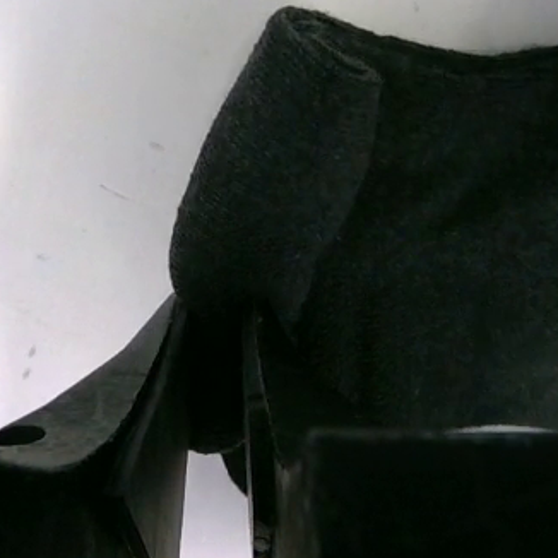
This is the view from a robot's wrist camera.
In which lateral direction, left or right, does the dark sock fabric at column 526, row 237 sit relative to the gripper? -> Right
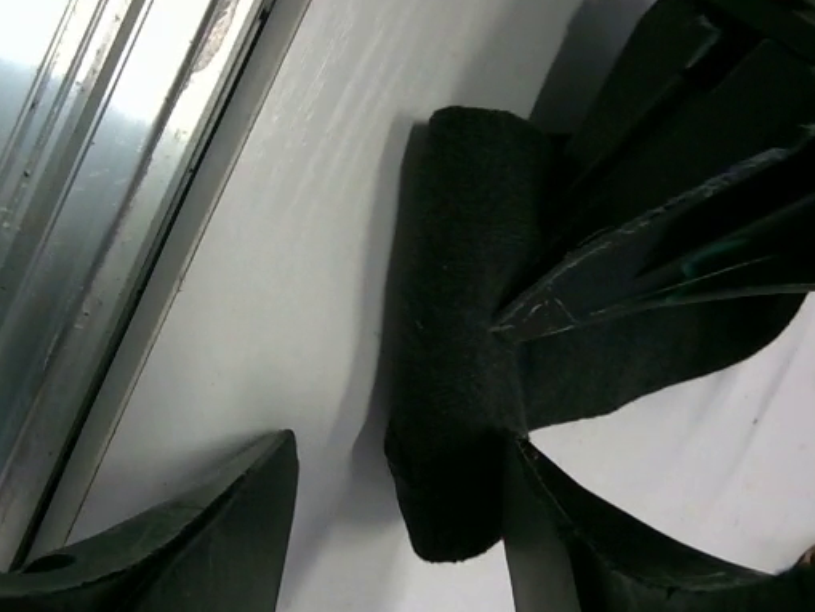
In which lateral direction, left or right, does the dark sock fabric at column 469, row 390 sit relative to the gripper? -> Right
